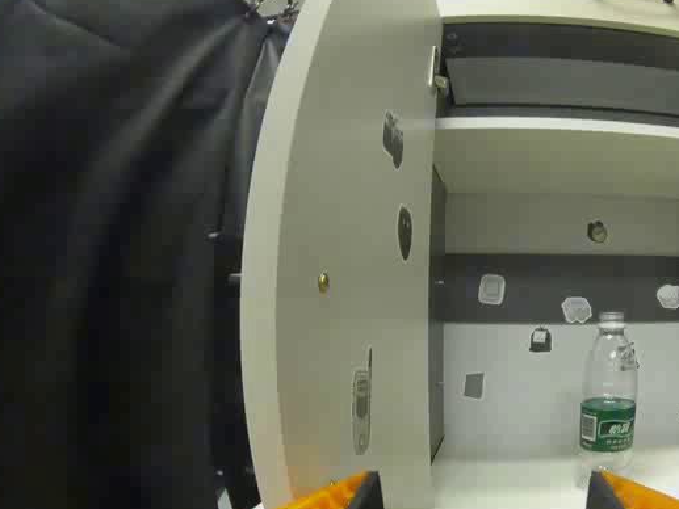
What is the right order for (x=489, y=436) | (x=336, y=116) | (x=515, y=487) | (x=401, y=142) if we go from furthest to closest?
1. (x=489, y=436)
2. (x=515, y=487)
3. (x=401, y=142)
4. (x=336, y=116)

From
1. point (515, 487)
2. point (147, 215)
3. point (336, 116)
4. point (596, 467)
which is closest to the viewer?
point (336, 116)

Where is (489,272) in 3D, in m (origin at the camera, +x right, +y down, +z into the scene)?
(0.223, 0.029, 0.598)

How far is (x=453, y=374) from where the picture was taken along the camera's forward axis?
1.951ft

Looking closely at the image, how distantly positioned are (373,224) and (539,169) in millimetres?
377

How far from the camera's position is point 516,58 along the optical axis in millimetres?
466

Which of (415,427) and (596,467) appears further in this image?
(596,467)

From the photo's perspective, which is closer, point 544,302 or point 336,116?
point 336,116

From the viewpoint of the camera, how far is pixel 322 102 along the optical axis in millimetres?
154

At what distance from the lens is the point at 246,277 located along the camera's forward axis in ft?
0.430

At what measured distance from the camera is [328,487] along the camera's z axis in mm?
127

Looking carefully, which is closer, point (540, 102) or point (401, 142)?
point (401, 142)

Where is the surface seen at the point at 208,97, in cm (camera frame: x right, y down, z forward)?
(-27.7, -33.7, 74.0)

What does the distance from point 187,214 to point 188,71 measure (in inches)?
11.73

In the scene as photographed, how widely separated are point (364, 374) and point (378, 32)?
20.7 cm

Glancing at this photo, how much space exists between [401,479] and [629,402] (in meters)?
0.263

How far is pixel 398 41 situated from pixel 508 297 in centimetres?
46.5

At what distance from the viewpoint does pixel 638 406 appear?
1.584ft

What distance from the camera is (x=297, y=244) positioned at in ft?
0.464

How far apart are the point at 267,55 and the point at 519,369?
0.903m

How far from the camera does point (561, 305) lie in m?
0.553

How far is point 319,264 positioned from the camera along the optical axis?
0.156m

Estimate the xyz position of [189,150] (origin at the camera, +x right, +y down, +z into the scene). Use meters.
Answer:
(-0.284, -0.212, 0.713)
